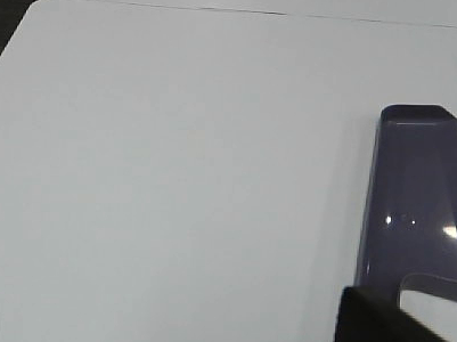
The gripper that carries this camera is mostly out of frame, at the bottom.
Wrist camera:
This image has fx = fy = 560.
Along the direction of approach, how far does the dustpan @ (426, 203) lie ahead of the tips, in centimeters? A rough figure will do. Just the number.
31
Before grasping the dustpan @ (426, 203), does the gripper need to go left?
no
